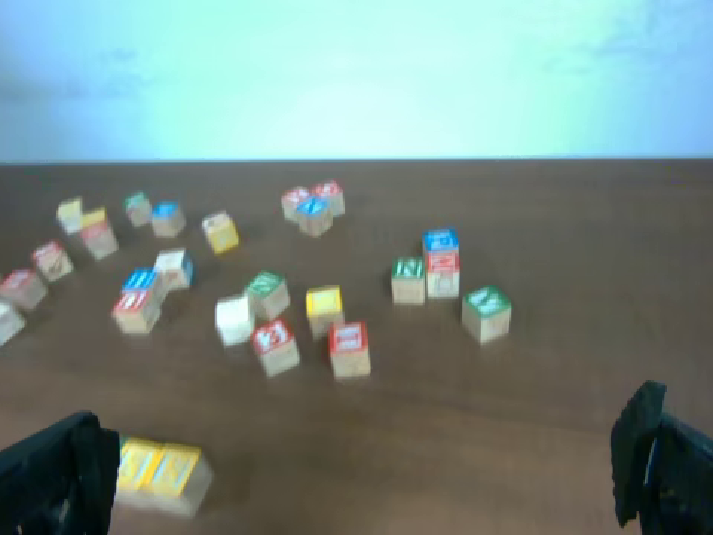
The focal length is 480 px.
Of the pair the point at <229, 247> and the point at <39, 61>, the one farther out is the point at <39, 61>.
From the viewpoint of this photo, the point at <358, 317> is 45.7 centimeters away.
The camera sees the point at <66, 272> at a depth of 57.4 centimeters.
